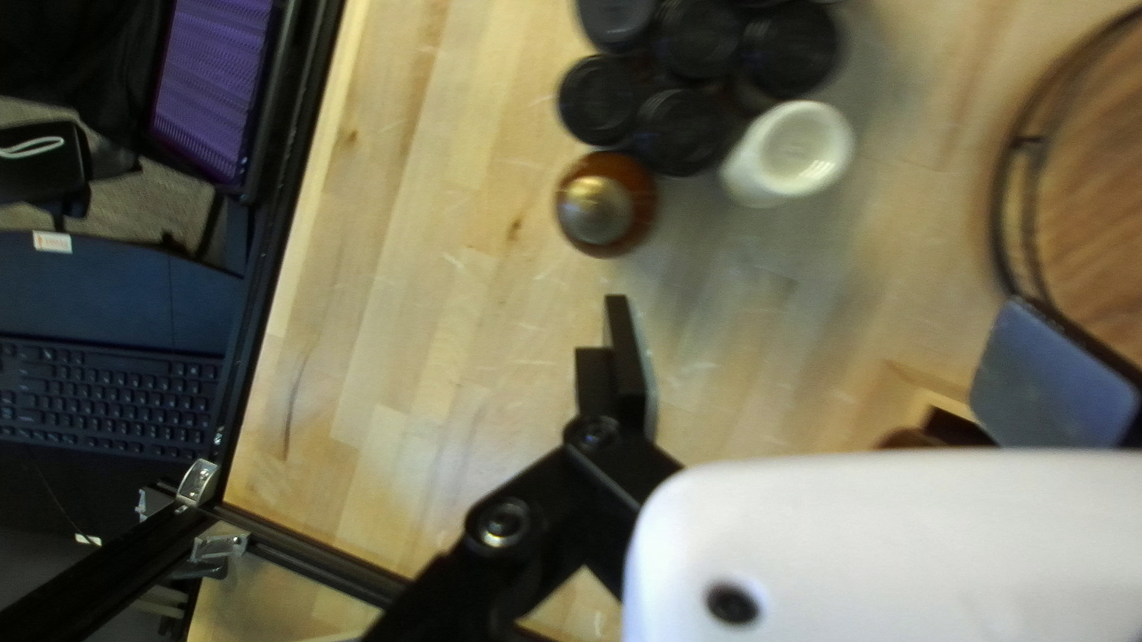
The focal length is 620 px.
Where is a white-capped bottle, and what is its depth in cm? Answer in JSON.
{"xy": [787, 156], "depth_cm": 28.2}
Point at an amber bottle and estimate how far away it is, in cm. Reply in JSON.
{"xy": [607, 205], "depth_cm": 27.7}
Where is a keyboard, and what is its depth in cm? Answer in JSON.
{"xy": [107, 398], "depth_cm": 73.4}
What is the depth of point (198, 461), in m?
0.515
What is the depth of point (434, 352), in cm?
47.1
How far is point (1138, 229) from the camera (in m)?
0.362
